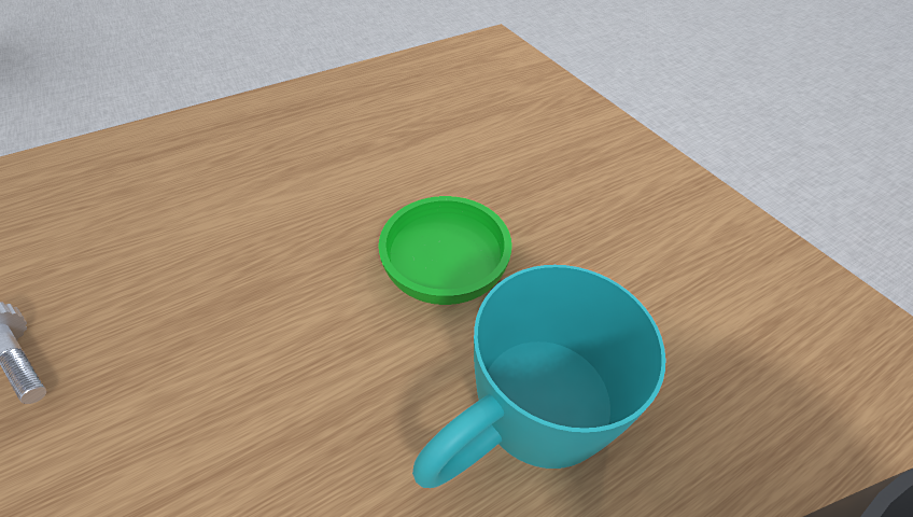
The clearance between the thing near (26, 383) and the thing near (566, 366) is 7.1 inches.
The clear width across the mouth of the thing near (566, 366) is 2.8 inches.
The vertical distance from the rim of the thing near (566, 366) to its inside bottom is 2.2 inches.
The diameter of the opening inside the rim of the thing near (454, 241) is 2.8 inches.
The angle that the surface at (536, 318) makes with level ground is 84 degrees.
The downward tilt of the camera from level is 50 degrees.
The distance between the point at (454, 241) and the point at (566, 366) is 4.1 inches.
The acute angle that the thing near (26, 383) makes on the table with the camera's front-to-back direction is 49 degrees.
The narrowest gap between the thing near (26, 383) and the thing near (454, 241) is 6.6 inches.
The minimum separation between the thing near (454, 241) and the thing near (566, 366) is 1.3 inches.
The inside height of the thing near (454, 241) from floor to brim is 0.4 inches.
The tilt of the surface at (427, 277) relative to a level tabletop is 0 degrees.
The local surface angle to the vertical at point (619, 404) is 7 degrees.
